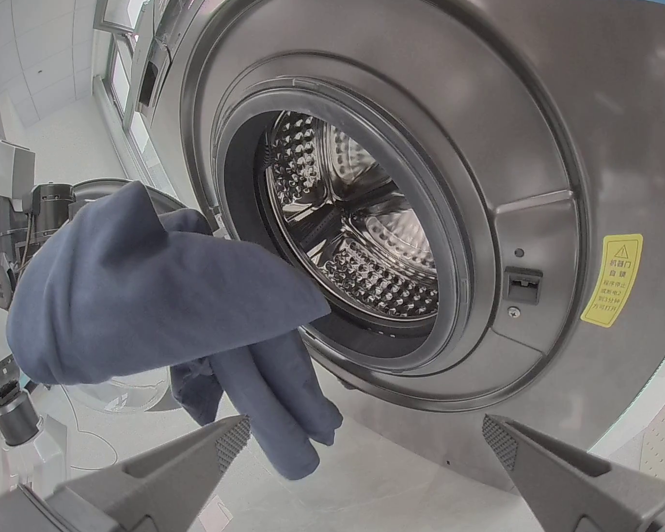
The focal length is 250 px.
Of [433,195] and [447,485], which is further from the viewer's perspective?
[447,485]

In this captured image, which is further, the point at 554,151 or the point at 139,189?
the point at 139,189

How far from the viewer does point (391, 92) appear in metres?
0.115

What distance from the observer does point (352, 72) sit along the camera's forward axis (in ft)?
0.399

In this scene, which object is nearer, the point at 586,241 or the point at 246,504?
the point at 586,241

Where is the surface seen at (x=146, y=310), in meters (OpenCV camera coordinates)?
(-0.100, 0.021, 0.117)

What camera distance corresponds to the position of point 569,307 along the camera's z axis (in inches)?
3.87

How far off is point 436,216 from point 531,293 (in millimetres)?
71

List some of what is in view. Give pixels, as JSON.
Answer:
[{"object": "white tiled ceiling", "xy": [22, 14]}]

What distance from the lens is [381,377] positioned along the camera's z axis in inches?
12.05

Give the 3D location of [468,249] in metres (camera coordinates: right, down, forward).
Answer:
(0.078, -0.011, 0.133)

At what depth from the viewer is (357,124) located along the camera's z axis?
133mm

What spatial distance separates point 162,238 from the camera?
0.455 feet

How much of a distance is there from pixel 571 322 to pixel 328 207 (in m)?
0.521

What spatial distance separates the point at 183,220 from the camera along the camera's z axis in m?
0.175

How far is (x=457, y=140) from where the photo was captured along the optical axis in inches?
4.22

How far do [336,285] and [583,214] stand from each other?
382mm

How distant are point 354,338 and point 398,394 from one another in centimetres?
9.9
